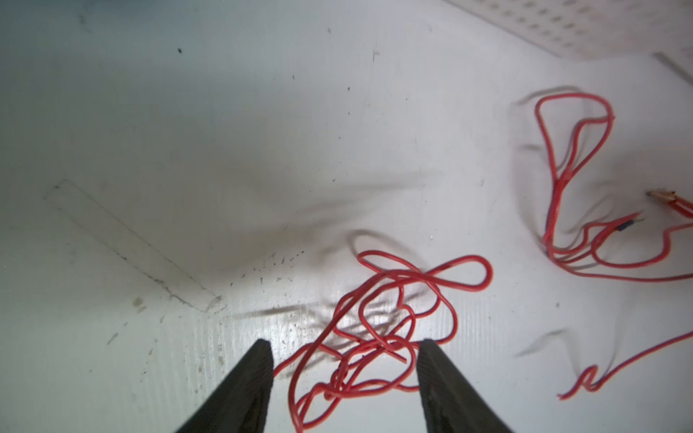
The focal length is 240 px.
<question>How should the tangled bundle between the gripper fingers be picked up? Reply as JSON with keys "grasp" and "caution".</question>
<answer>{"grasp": "close the fingers around the middle of the bundle", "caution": "lift slowly so loose loops don't snag"}</answer>
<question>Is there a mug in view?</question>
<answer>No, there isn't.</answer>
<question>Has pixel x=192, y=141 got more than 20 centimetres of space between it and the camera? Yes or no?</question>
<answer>No.</answer>
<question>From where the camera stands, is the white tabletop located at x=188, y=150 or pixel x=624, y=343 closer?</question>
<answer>The white tabletop located at x=188, y=150.</answer>
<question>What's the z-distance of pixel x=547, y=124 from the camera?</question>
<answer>18.3 centimetres.</answer>
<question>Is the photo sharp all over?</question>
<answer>No, parts are blurry.</answer>
